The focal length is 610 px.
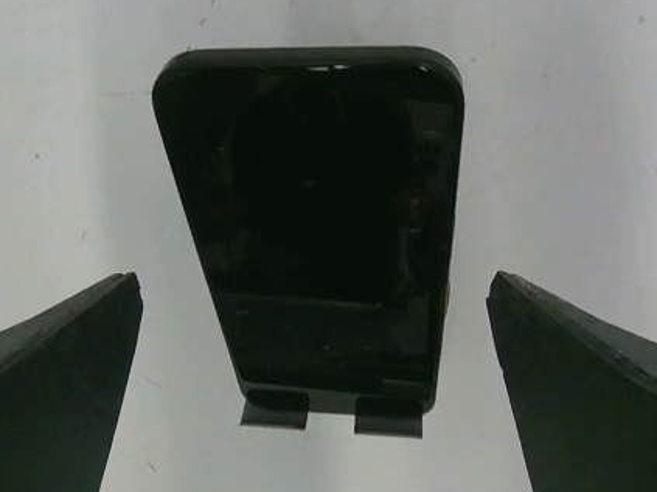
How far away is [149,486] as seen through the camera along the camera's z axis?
0.295m

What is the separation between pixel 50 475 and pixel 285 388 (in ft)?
0.404

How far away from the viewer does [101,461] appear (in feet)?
0.419

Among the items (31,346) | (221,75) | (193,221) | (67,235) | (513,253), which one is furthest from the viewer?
(67,235)

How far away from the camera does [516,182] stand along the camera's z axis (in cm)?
27.6

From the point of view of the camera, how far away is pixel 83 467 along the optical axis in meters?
0.117

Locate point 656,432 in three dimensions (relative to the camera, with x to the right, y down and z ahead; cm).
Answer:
(4.1, 2.4, 7.8)

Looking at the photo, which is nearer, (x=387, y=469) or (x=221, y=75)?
(x=221, y=75)

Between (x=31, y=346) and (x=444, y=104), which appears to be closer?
(x=31, y=346)

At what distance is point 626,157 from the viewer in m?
0.271

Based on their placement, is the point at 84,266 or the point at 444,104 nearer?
the point at 444,104

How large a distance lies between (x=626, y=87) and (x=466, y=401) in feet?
0.521

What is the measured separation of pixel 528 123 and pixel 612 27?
0.188ft

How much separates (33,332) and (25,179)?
224mm

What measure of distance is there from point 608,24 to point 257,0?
162mm

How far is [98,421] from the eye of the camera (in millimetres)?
124

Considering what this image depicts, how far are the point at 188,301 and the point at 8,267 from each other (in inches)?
3.73

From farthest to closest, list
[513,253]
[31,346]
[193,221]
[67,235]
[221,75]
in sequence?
[67,235]
[513,253]
[193,221]
[221,75]
[31,346]

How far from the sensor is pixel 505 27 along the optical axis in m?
0.275

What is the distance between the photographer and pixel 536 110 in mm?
274

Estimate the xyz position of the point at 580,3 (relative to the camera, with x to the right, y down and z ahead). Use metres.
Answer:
(0.114, -0.110, 0.271)

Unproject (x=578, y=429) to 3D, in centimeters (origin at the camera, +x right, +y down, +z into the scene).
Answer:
(4.1, 3.0, 10.1)

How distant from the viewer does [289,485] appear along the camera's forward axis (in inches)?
11.37
